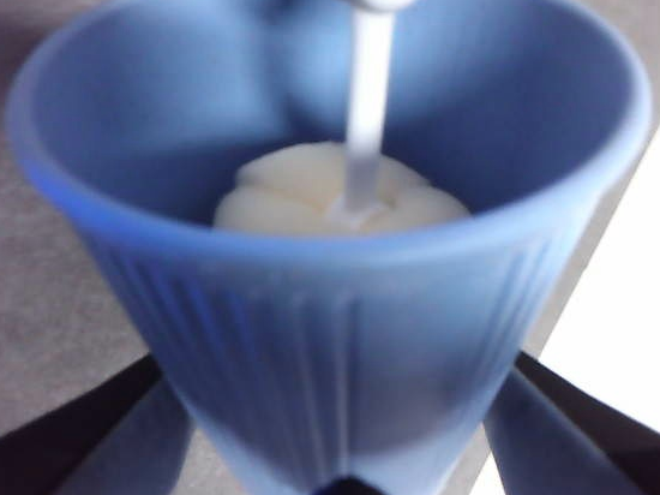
What's the distance to the spot at (430, 93) from the camera position? A rough figure will do. Answer: 11 centimetres
Find the depth of the spot at (523, 51). A rough figure will do. Answer: 9 centimetres
camera to the spot at (105, 251) distance pls
A rough figure will do. Answer: 6 centimetres
Which of the spot at (630, 34) and the spot at (477, 393) is at the front, depth-wise? Answer: the spot at (477, 393)
How much distance separates the camera from the spot at (324, 5)? A rough figure will do. Answer: 10 centimetres
Let me know the depth of the spot at (499, 446). A rough figure will do. Answer: 11 centimetres
Straight-line distance, the spot at (499, 446) to the spot at (430, 93)? A rough figure will do. Answer: 7 centimetres
